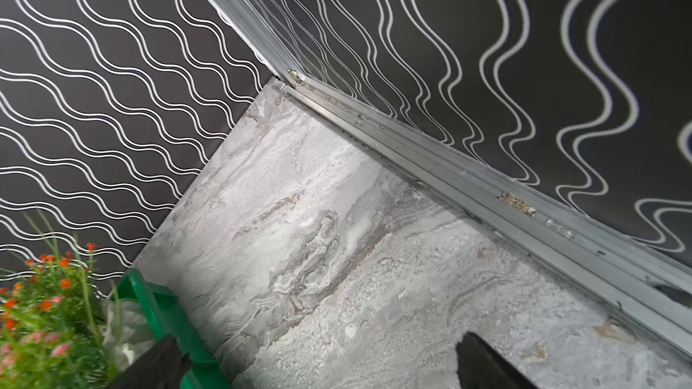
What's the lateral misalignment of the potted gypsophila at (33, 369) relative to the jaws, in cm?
left: 24.0 centimetres
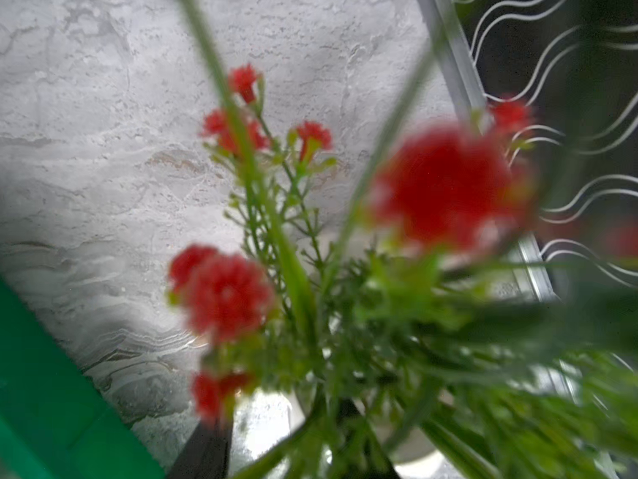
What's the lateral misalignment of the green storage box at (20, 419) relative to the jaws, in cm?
left: 11.1 centimetres
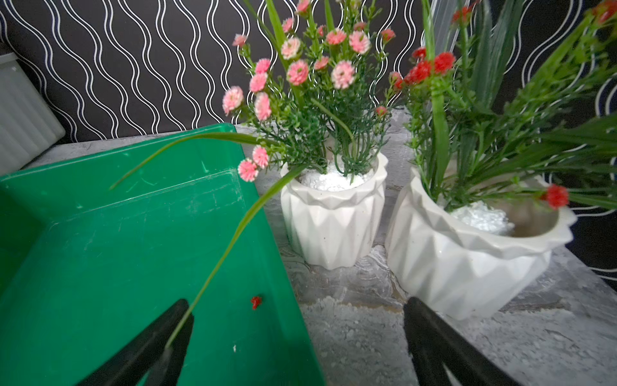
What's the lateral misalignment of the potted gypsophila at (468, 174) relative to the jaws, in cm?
right: 11.0 centimetres
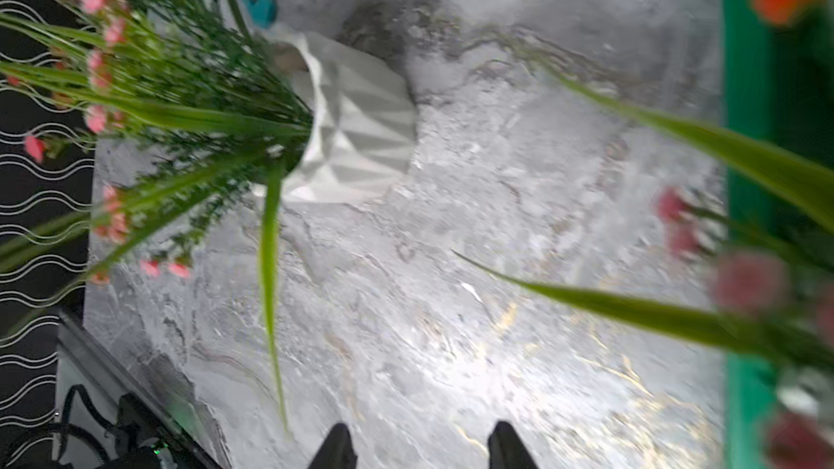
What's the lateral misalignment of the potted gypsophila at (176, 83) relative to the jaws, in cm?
left: 10.8 centimetres
